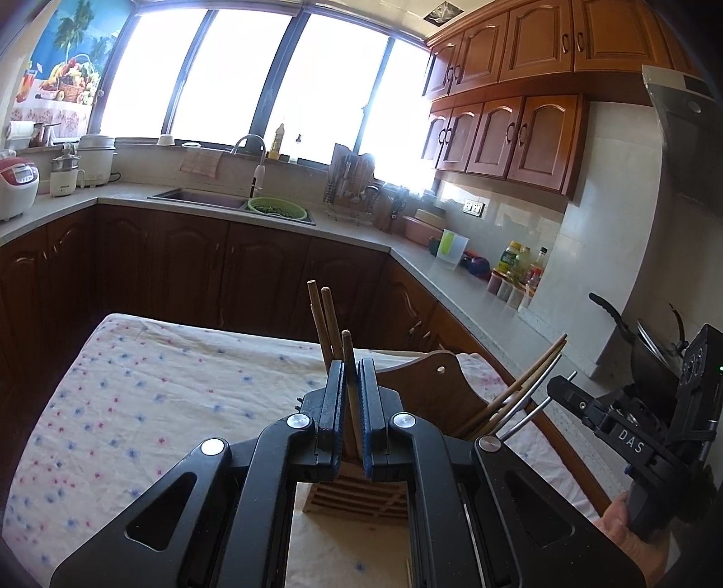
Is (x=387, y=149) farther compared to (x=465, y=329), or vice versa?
(x=387, y=149)

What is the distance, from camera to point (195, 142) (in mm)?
1394

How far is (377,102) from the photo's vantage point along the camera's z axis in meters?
1.566

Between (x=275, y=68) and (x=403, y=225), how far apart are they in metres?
1.356

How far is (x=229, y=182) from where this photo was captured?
141.8 cm

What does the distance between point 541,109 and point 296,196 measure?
4.461ft

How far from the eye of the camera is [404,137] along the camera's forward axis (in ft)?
5.595

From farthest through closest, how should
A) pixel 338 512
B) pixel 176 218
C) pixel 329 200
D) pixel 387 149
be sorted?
pixel 387 149 > pixel 329 200 > pixel 176 218 > pixel 338 512

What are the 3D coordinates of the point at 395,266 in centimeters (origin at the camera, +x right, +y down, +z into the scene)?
(20.1, -13.1, 117.0)

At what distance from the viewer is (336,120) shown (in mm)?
1574

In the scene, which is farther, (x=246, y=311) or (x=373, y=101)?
(x=373, y=101)

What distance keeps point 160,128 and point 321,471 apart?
2.109 meters

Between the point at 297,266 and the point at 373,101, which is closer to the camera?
the point at 297,266

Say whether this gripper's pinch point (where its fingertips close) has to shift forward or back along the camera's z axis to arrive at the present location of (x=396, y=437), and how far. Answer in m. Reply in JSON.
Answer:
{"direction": "back", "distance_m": 0.055}

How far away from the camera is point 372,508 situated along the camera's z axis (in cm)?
19.7

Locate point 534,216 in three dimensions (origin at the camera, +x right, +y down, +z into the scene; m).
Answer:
(0.874, -0.378, 1.057)

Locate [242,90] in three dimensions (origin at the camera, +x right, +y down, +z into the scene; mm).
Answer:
(-685, -1340, 1353)

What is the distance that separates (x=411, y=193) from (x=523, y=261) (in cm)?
91.2

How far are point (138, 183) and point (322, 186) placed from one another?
1.163 m

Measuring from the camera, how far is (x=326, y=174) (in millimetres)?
1544

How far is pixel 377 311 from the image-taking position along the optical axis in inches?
50.01

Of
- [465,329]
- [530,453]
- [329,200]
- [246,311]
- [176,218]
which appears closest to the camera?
[530,453]

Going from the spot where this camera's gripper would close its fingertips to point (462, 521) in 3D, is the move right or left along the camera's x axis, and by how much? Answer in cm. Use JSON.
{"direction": "right", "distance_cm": 2.4}

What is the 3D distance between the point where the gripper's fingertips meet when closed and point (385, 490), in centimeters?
13.2

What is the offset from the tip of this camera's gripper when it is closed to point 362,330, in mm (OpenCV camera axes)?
(72, 133, 1256)

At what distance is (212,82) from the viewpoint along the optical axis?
4.159ft

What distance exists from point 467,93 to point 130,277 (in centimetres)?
185.8
